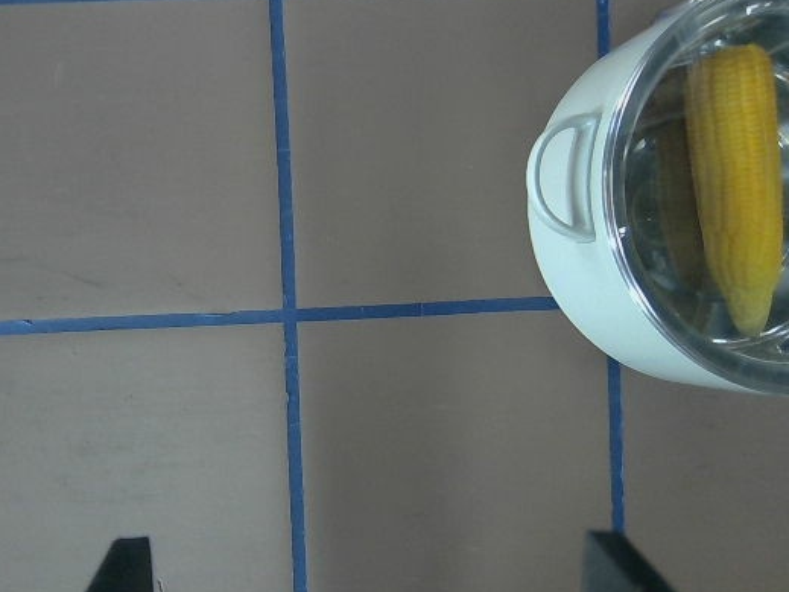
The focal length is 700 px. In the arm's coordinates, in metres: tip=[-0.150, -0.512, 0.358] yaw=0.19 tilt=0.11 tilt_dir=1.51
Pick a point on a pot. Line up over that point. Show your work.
Pot: at (576, 280)
Spot straight below the gripper: (311, 376)
Gap right in the image ~ 0.162 m
Gap up in the image ~ 0.067 m
Image right, in the arm's axes = (cos(yaw), sin(yaw)) = (cos(0.19), sin(0.19)) = (0.982, 0.189)
Image up, in the arm's axes = (-sin(yaw), cos(yaw)) = (-0.189, 0.982)
Move = gap right * image right + gap up * image up = 0.162 * (0.982, 0.189) + 0.067 * (-0.189, 0.982) = (0.146, 0.096) m
Target = tip + move = (-0.150, -0.512) + (0.146, 0.096) = (-0.004, -0.416) m
Length of the move = sqrt(0.146**2 + 0.096**2) = 0.175 m
Lined up to begin with (within 0.02 m)? 0.175 >= 0.02, so no
